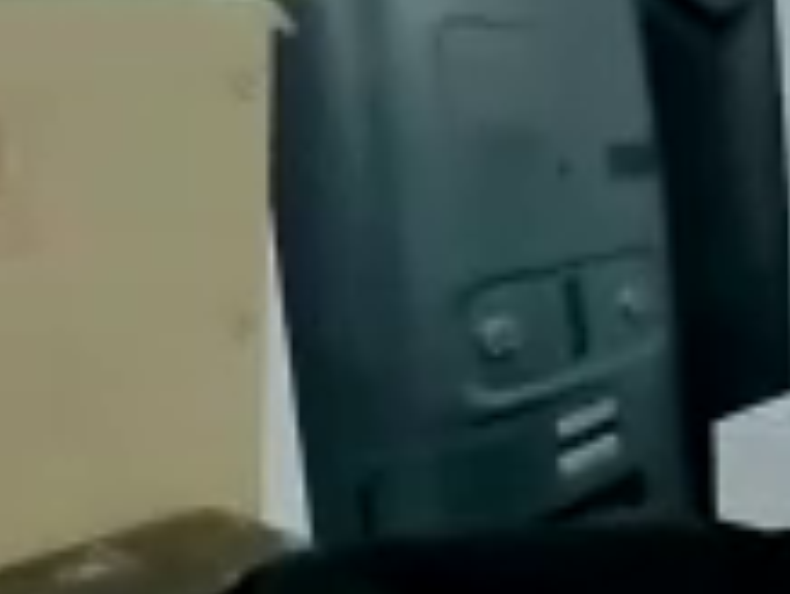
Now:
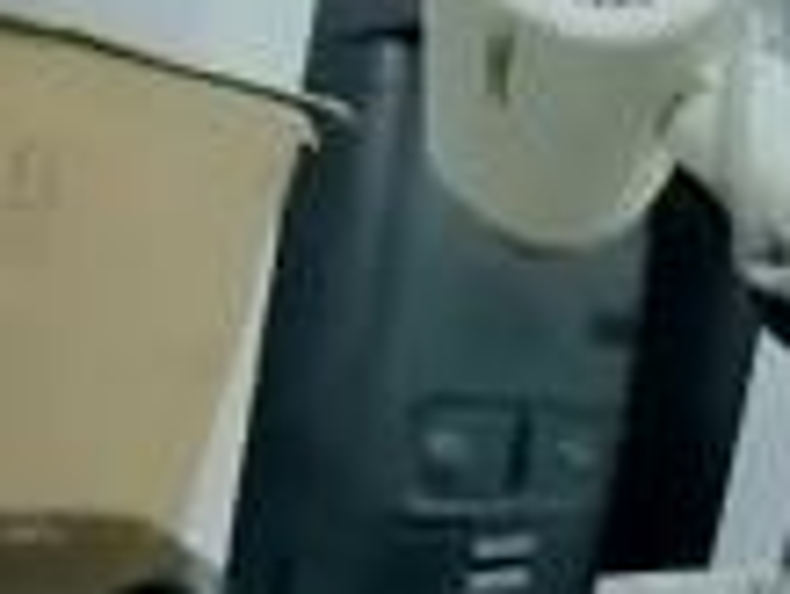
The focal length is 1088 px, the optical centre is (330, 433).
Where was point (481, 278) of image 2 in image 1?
[485, 139]
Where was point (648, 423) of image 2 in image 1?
[692, 253]
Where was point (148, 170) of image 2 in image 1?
[105, 107]
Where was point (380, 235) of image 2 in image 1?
[367, 123]
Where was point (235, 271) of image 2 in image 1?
[239, 201]
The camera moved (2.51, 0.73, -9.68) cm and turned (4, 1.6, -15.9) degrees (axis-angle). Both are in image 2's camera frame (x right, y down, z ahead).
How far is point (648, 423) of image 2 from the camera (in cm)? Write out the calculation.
Same point in image 1: (692, 253)
Lens distortion: too large to triangulate
Depth by eye ≈ 160.5 cm
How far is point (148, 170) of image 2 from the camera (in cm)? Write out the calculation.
Same point in image 1: (105, 107)
Lens distortion: too large to triangulate
Depth by eye ≈ 59.2 cm
